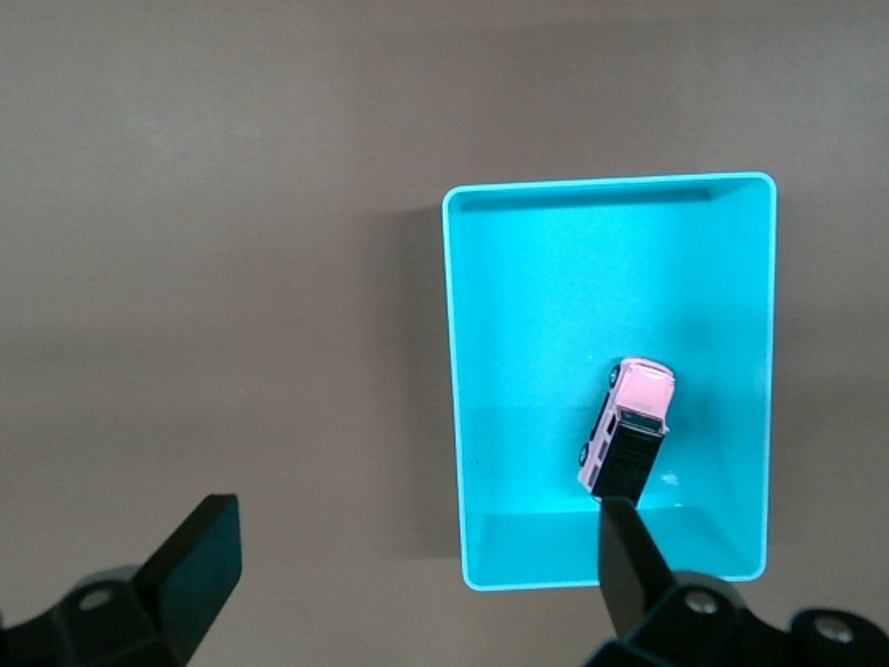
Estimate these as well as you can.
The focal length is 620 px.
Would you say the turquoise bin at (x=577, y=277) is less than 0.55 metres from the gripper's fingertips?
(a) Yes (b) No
a
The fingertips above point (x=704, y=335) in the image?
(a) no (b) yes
a
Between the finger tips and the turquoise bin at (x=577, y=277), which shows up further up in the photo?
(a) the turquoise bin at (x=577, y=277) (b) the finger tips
a
